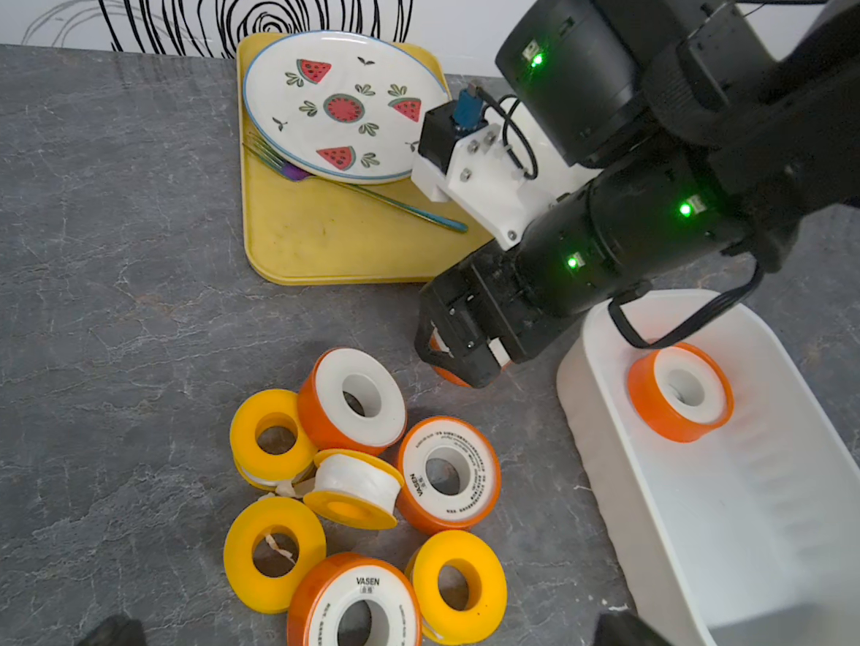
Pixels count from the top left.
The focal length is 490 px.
| the yellow spool at (x=457, y=548) est. width | 5.6 cm |
| camera range to the white storage box | 34.5 cm |
